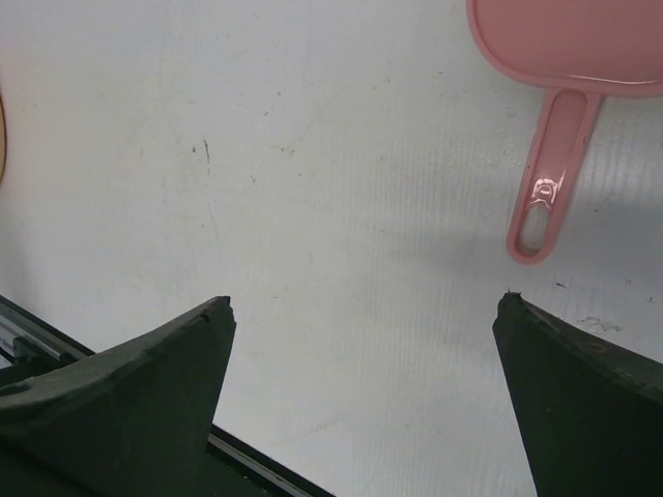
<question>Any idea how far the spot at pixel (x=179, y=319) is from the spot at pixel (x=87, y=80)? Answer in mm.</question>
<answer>Approx. 430 mm</answer>
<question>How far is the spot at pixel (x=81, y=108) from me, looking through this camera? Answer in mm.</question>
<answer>Approx. 472 mm</answer>
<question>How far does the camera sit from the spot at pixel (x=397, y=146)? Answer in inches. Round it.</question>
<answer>Approx. 10 in</answer>
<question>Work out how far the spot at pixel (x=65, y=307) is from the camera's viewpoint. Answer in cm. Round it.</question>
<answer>Approx. 56 cm</answer>
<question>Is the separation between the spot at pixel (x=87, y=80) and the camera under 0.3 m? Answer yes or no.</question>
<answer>No</answer>
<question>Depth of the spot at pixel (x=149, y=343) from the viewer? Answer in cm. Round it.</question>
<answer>Approx. 10 cm</answer>
